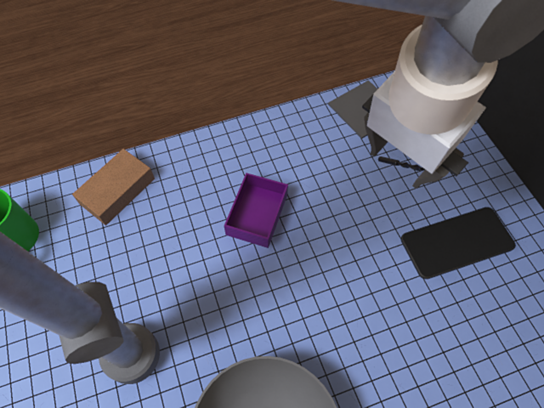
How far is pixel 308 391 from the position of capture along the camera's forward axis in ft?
1.918

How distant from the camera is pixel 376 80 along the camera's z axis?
34.79 inches

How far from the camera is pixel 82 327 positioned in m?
0.425

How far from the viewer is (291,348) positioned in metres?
0.643

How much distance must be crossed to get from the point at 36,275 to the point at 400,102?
0.300m

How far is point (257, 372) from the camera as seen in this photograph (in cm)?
59.5

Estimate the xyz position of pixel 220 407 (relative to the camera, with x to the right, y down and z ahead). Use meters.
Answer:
(-0.066, 0.260, 0.584)

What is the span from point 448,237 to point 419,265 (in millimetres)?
69

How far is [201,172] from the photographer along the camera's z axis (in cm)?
78.2

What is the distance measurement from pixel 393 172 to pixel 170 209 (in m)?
0.380

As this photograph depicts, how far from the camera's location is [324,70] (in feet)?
6.921

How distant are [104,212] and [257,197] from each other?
0.245 m

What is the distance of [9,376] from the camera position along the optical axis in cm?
61.9

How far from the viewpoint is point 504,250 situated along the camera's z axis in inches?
27.87

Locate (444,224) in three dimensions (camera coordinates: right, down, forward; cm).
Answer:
(27.0, 3.2, 72.8)

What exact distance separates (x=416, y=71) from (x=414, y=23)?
2.192 meters

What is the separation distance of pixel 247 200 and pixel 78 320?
0.383 m

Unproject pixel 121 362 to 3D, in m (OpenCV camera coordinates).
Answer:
(-0.187, 0.197, 0.564)
